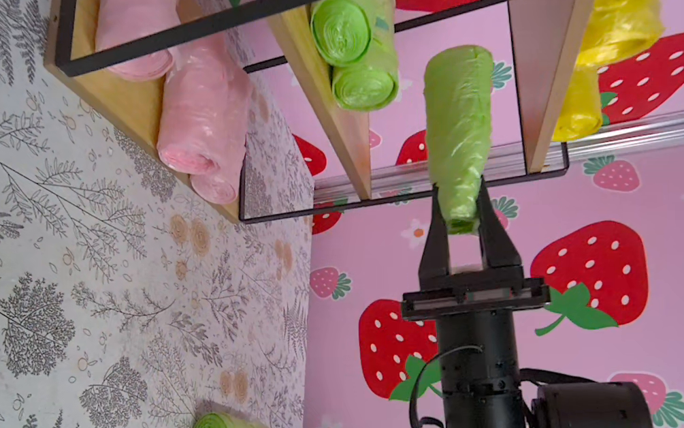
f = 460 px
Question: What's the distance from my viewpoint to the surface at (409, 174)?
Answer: Approximately 93.4 cm.

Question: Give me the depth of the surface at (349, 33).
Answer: Approximately 34.8 cm.

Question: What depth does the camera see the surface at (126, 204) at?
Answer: Approximately 37.3 cm.

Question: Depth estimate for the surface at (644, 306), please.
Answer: Approximately 73.5 cm.

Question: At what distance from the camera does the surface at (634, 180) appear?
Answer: Approximately 84.1 cm.

